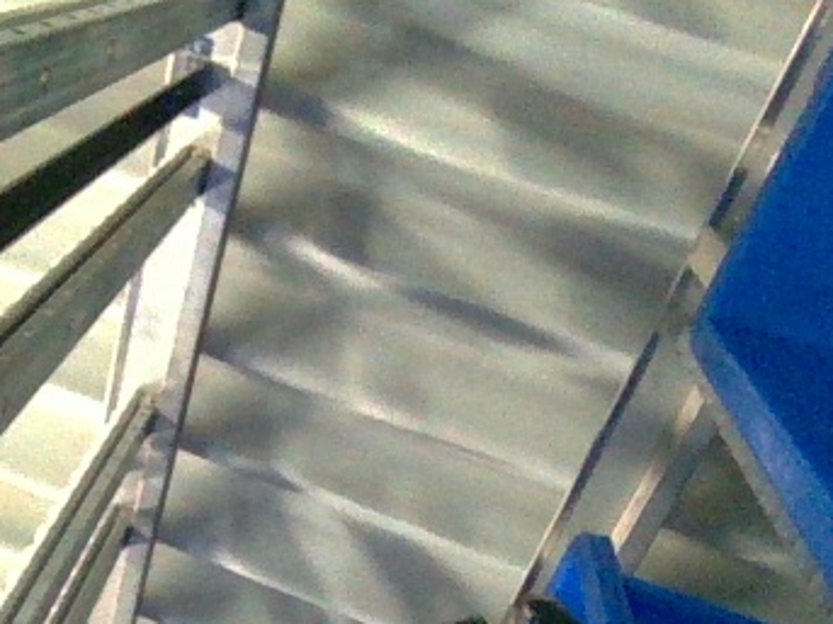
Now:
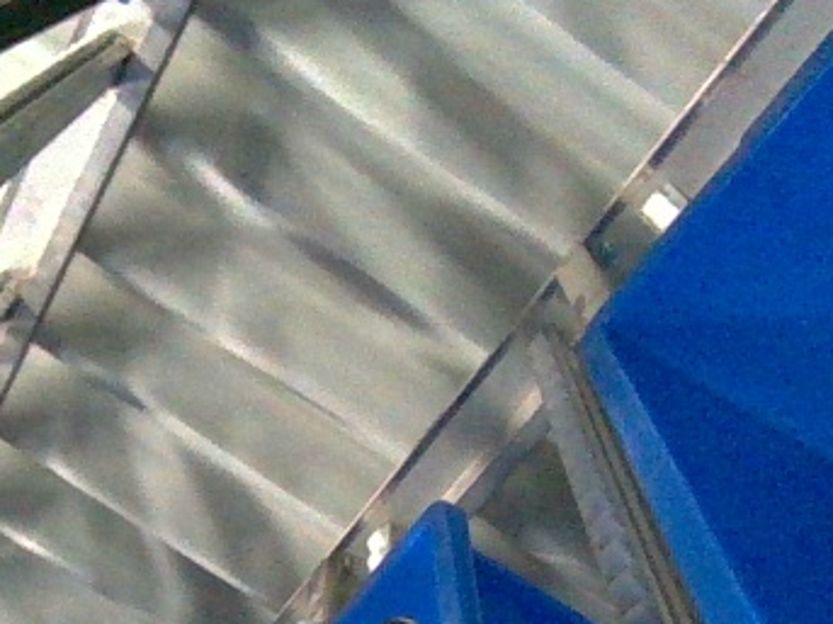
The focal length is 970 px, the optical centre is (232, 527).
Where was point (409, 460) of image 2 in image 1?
[576, 485]
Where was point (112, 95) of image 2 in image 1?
[200, 203]
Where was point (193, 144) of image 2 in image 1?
[288, 228]
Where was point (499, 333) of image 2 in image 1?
[642, 336]
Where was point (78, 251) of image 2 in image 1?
[202, 354]
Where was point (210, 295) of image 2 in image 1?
[338, 366]
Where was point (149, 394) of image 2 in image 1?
[301, 475]
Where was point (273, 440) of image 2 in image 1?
[432, 494]
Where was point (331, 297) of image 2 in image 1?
[458, 340]
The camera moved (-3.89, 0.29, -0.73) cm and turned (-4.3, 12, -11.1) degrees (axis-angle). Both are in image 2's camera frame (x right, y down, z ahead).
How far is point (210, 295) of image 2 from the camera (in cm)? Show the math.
In image 1: (338, 366)
Lens distortion: small
With the camera's turn undone = (338, 366) rotated by (4.3, -12, 11.1) degrees = (172, 295)
Disparity in x = 172 − 210 = -38 px
Pixels from centre = 172 − 232 = -60 px
Depth = (focal length × move right − pixels from centre × move ahead) ÷ disparity = (970 × (-3.89) − (-60) × (-0.73)) ÷ (-38) = (-3773.3 − 43.8) ÷ (-38) = -3817.1 ÷ (-38) = 100.5 cm
